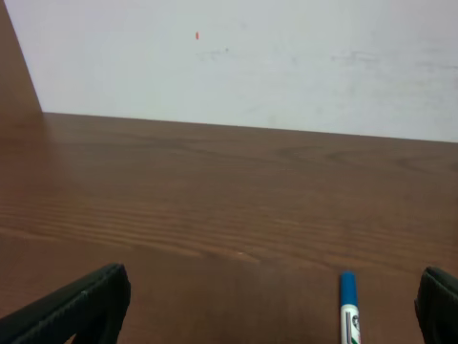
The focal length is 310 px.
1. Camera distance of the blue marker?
It's 10.2 in away.
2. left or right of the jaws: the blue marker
Right, that's it.
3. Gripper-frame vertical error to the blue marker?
The blue marker is 5.8 in down.
